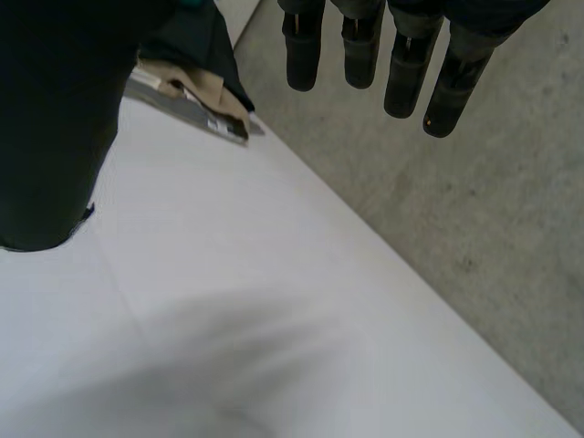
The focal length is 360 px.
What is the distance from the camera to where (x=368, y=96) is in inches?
28.90

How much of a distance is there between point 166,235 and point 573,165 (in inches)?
22.83

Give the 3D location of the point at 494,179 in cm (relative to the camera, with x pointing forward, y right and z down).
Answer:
(59.0, 33.9, -6.1)

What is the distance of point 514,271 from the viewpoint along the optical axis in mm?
567

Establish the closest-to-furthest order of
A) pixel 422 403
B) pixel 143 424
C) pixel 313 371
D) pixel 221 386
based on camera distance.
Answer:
pixel 143 424 → pixel 221 386 → pixel 313 371 → pixel 422 403

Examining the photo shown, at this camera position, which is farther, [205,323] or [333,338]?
[333,338]

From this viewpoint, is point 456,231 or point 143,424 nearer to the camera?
point 143,424

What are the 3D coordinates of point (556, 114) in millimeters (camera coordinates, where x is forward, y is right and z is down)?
(545, 409, -156)

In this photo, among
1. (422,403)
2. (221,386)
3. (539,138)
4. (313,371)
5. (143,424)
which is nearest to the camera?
(143,424)

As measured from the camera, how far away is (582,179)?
52.2cm

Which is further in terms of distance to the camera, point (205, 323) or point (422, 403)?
point (422, 403)

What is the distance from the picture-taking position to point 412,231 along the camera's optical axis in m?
0.666

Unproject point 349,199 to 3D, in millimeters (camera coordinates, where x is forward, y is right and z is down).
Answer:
(748, 125, -35)

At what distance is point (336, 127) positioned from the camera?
775 mm

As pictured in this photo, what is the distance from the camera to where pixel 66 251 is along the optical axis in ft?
0.752

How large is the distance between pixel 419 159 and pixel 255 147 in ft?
0.997

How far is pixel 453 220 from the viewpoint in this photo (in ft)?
2.050

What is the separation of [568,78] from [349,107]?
14.48 inches

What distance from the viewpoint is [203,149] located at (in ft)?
1.644

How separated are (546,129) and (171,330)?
61.0 cm

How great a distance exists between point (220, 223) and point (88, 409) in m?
0.221

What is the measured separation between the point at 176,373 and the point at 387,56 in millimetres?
699

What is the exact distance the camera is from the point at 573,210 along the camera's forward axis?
0.526m
